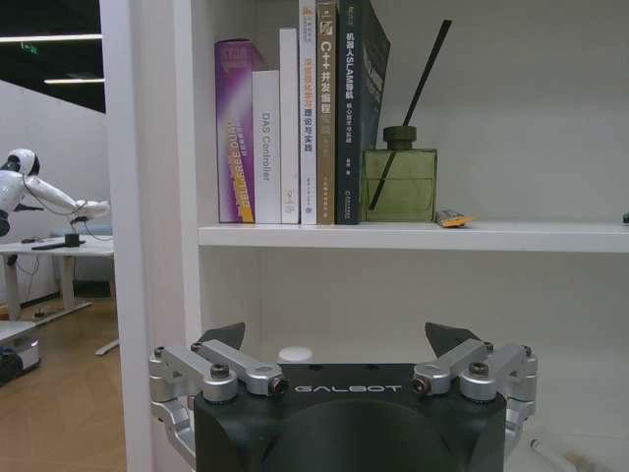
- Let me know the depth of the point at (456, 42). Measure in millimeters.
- 559 mm
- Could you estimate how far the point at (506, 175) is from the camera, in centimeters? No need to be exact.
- 57 cm
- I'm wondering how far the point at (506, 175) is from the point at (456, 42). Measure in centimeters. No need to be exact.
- 21 cm
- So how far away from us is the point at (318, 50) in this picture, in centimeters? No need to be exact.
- 41 cm
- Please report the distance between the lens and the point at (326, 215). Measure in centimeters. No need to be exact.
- 43 cm
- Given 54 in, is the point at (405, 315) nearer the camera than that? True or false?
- true
